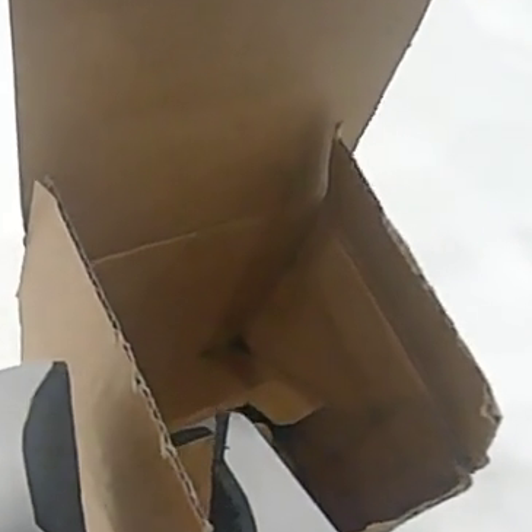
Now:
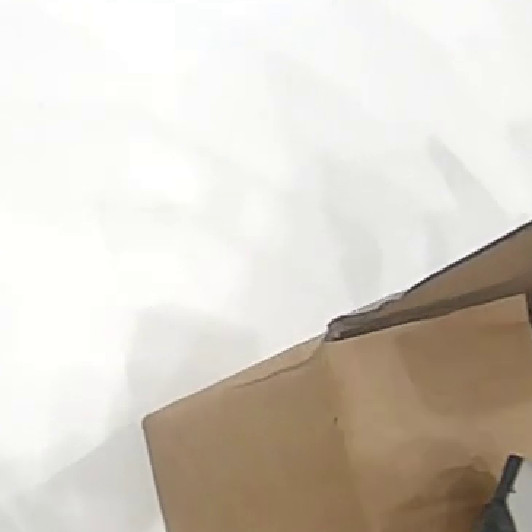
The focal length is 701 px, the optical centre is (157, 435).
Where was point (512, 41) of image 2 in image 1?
[495, 67]
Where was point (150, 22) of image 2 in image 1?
hidden
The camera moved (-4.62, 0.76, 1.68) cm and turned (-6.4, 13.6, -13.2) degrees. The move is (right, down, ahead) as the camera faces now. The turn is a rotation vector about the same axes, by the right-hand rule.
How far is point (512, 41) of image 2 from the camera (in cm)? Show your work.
Match in image 1: (495, 67)
Lens distortion: too large to triangulate
Estimated depth: about 32.6 cm
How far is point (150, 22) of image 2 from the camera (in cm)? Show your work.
Match in image 1: hidden, so can't triangulate
Estimated depth: about 22.8 cm
